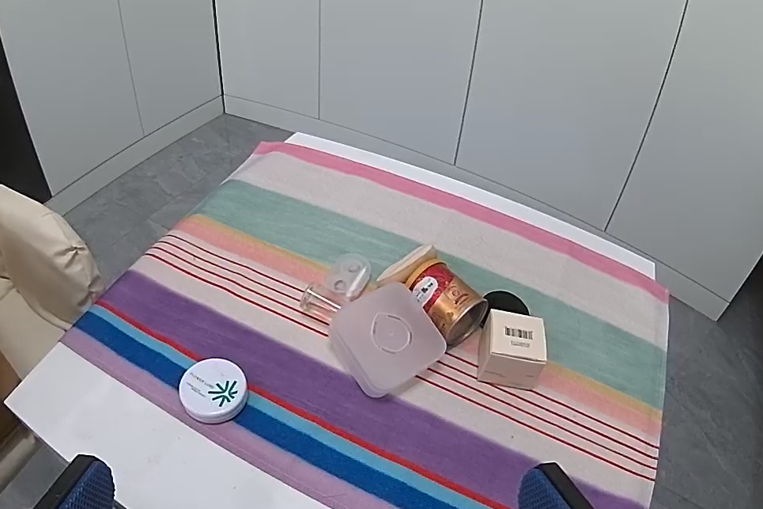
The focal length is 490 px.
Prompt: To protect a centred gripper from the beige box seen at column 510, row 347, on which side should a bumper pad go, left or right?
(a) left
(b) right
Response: b

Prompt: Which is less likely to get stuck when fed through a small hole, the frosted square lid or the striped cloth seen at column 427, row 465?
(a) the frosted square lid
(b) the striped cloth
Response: a

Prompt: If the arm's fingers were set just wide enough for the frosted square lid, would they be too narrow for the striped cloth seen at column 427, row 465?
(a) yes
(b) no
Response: a

